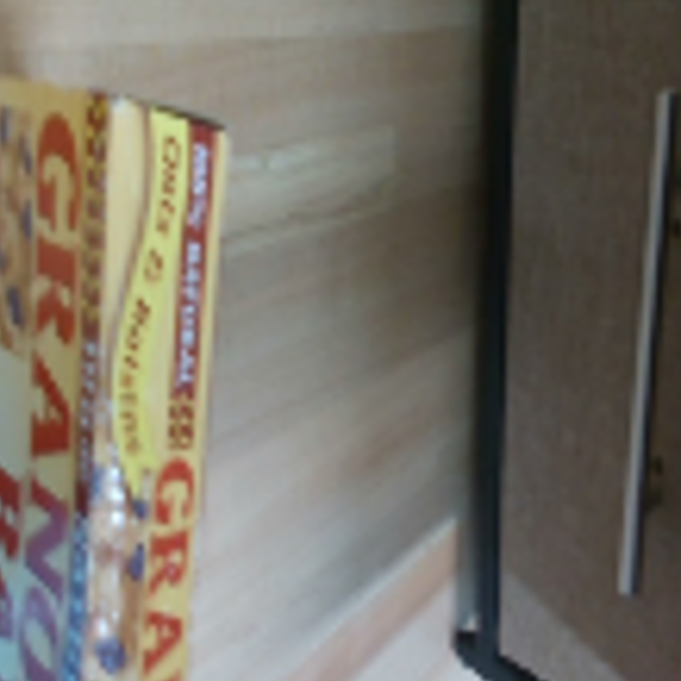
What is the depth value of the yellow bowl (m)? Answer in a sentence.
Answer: I can't answer that: there isn't a yellow bowl in the photo.
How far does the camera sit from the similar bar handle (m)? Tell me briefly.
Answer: Close to 0.446m.
